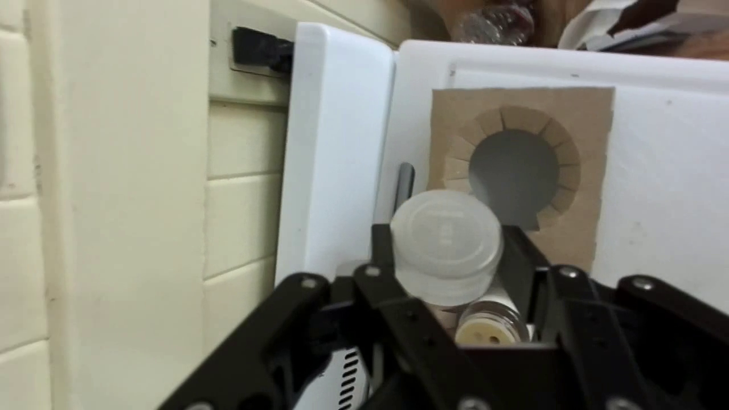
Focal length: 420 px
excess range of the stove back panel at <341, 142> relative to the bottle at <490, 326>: 4.0 inches
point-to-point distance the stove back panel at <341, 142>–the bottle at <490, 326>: 7.7 inches
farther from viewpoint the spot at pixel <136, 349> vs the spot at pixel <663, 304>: the spot at pixel <136, 349>
